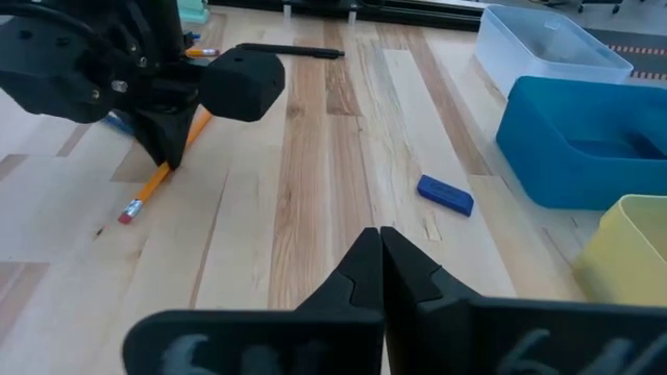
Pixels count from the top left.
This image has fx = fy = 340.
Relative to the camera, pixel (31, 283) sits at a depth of 20.9 cm.
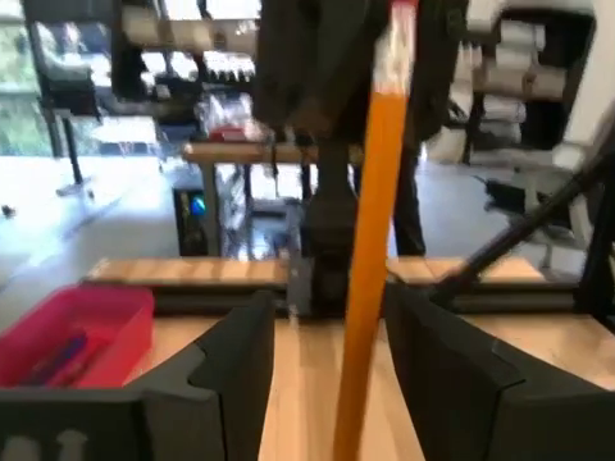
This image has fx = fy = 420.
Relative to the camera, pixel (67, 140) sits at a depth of 378.8 cm.
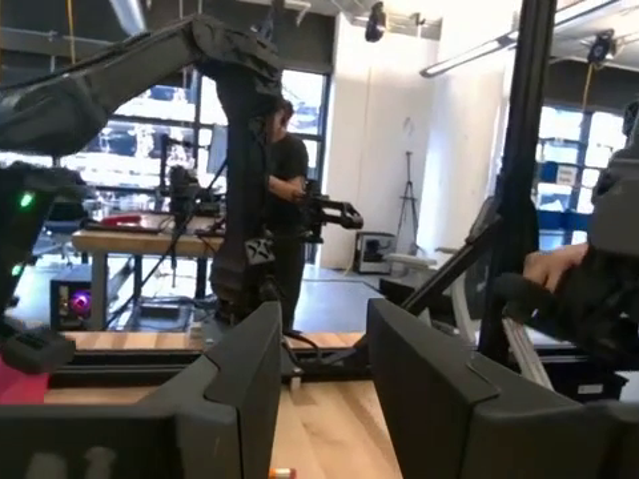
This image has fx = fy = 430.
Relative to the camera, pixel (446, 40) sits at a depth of 420.7 cm.
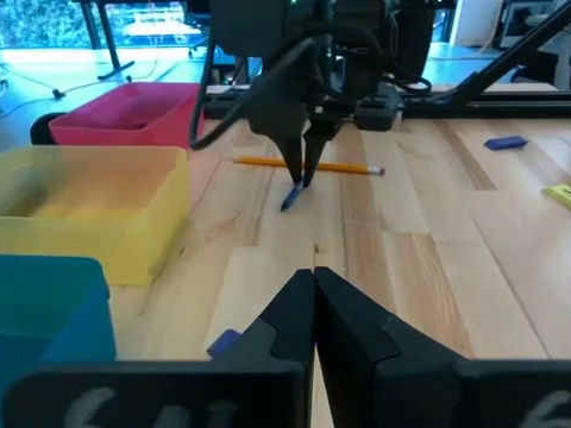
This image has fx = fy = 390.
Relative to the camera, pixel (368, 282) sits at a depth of 30.2 cm.
